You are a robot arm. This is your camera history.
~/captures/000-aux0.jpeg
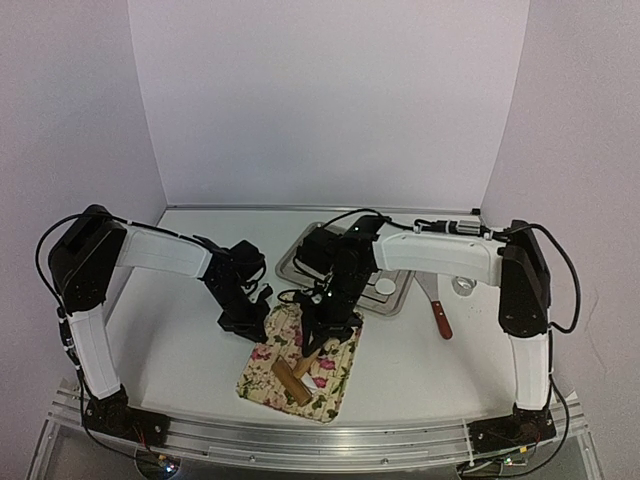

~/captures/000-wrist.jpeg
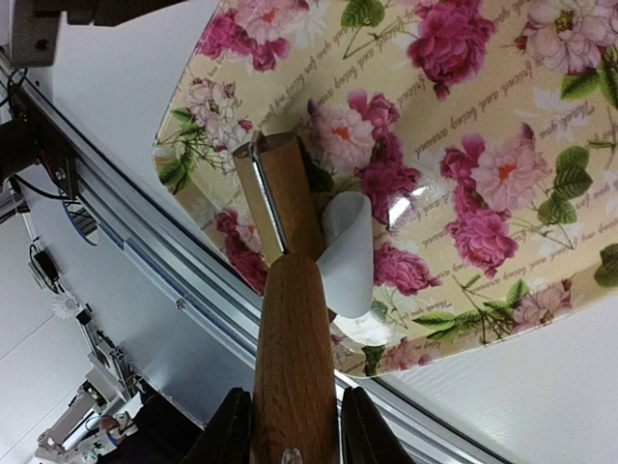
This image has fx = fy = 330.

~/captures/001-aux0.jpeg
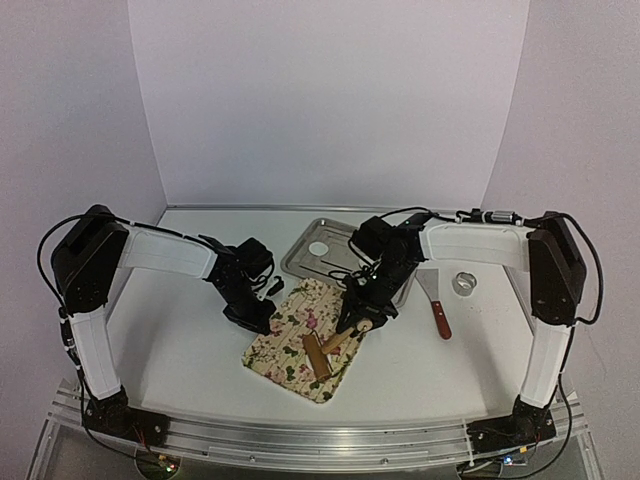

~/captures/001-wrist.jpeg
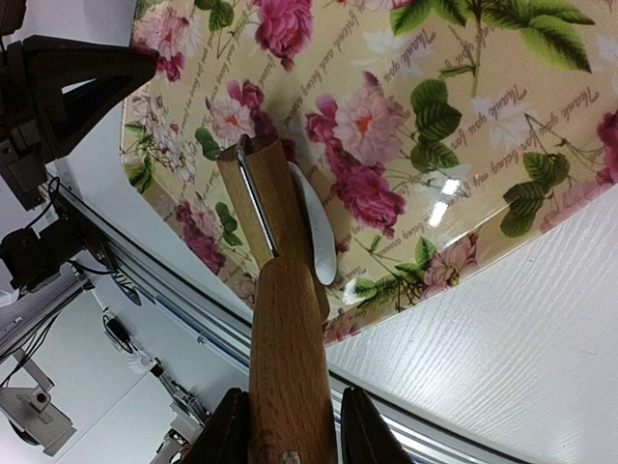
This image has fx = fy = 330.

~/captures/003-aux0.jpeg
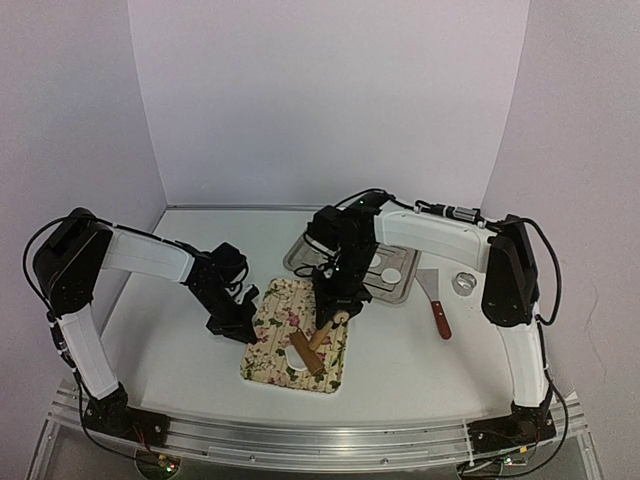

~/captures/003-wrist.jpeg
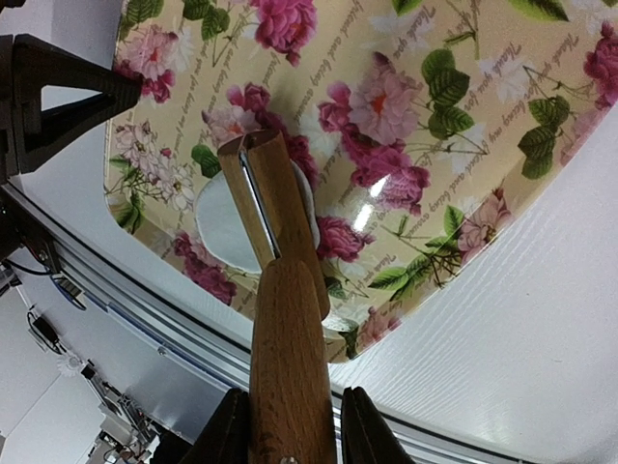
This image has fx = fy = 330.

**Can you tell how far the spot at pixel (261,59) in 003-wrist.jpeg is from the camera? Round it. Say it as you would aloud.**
five inches

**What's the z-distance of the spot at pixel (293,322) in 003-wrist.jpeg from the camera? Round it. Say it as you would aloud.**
four inches

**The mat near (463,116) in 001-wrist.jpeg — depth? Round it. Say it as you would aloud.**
four inches

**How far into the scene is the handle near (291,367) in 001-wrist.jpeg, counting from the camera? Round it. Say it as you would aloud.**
three inches

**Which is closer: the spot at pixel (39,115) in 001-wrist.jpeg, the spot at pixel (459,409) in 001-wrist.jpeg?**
the spot at pixel (39,115) in 001-wrist.jpeg

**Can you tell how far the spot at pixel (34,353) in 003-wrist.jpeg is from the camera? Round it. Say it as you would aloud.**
forty-five inches

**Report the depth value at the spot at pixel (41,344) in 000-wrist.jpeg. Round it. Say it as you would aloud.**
forty-eight inches

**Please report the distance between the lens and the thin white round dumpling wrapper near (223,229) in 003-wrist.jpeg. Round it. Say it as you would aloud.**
seven inches

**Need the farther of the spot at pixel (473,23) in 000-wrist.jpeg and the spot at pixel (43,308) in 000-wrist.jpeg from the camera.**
the spot at pixel (43,308) in 000-wrist.jpeg

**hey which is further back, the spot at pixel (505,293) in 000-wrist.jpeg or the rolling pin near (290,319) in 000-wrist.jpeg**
the spot at pixel (505,293) in 000-wrist.jpeg

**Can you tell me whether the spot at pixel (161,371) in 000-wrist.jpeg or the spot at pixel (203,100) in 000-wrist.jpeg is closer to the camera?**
the spot at pixel (203,100) in 000-wrist.jpeg

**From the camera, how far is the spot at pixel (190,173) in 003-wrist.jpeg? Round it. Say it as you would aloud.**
seven inches

